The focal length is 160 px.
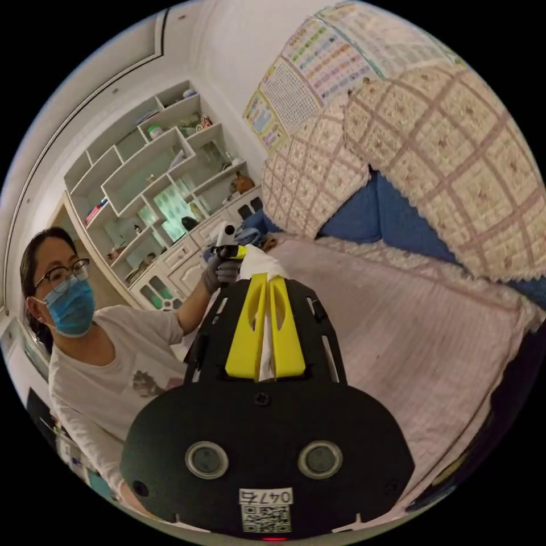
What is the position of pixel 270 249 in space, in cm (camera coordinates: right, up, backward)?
(-3.2, 19.6, -111.9)

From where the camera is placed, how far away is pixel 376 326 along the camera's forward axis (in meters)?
0.358

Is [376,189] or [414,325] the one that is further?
[376,189]

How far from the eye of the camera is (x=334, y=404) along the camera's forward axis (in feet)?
0.139

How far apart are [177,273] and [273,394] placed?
6.528ft

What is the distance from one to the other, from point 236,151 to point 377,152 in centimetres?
184.8

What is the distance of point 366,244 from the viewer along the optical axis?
62.7 centimetres

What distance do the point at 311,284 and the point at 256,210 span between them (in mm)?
1517

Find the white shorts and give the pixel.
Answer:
(260, 264)

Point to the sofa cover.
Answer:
[397, 329]

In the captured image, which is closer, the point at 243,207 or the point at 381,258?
the point at 381,258

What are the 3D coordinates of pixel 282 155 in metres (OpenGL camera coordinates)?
(0.050, 0.761, -0.834)

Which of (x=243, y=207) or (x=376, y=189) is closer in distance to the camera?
(x=376, y=189)

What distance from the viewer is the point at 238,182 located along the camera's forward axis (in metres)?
1.780

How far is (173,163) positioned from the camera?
139.2 centimetres

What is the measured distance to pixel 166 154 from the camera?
5.201 ft

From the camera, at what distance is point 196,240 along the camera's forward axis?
164.9 cm

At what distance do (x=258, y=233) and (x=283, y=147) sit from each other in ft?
2.020

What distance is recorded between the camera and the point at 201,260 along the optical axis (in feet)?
5.729
